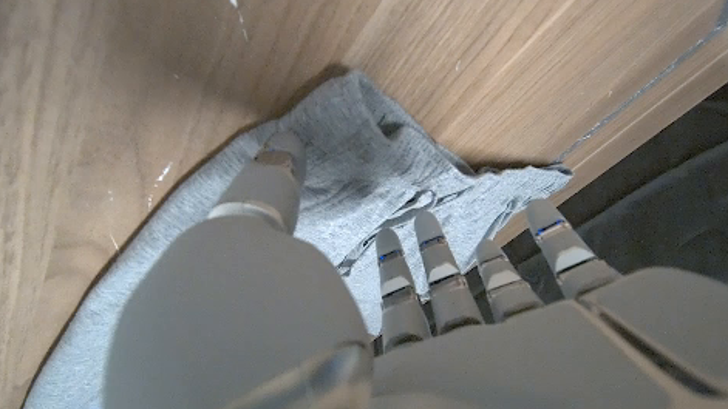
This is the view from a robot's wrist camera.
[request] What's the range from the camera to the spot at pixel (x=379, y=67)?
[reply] 16.6 cm
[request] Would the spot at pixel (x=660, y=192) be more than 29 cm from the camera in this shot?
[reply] yes
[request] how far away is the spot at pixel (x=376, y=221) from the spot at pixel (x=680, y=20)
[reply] 28.0 cm
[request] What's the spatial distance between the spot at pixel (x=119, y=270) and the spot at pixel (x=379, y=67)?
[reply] 15.8 cm
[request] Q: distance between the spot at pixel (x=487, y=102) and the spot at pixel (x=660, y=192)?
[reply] 50.4 cm
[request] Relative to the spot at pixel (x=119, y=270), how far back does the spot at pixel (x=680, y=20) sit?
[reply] 11.4 cm
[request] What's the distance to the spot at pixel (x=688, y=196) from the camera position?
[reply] 53.1 cm
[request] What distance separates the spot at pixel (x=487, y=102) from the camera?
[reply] 23.8 cm
